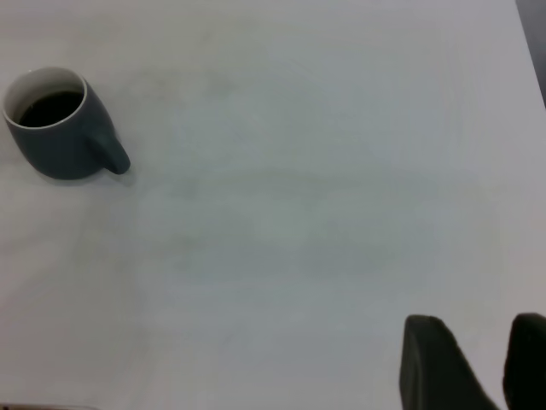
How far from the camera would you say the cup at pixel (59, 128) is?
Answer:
The cup at pixel (59, 128) sits 48.7 centimeters from the camera.
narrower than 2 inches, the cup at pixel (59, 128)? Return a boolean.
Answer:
False
